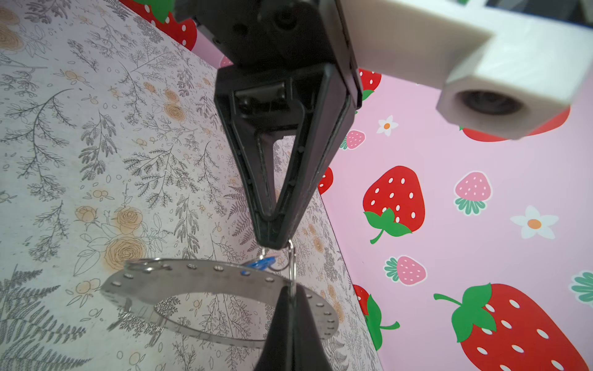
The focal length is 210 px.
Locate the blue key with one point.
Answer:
(261,263)

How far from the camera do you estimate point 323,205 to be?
2.257ft

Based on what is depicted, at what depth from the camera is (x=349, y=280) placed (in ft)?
1.918

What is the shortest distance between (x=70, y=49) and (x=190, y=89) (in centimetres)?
19.0

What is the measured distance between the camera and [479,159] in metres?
0.502

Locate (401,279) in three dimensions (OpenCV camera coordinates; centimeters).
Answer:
(28.4, 24.2, 54.6)

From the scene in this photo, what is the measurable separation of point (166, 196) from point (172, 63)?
0.323 meters

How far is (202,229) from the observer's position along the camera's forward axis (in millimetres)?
324

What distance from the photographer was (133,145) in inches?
12.13

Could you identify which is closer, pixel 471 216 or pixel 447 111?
pixel 447 111

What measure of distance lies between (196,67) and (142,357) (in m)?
0.551

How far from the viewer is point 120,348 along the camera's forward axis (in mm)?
199

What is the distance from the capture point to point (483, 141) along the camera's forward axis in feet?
1.649

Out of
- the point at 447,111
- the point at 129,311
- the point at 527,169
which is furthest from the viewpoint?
the point at 527,169

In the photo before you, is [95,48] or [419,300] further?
[419,300]

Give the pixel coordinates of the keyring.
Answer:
(192, 279)

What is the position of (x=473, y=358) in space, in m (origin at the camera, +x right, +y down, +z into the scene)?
(0.378, 0.349, 0.435)

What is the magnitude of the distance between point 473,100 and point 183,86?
1.704 feet

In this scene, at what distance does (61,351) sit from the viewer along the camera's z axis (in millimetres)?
174
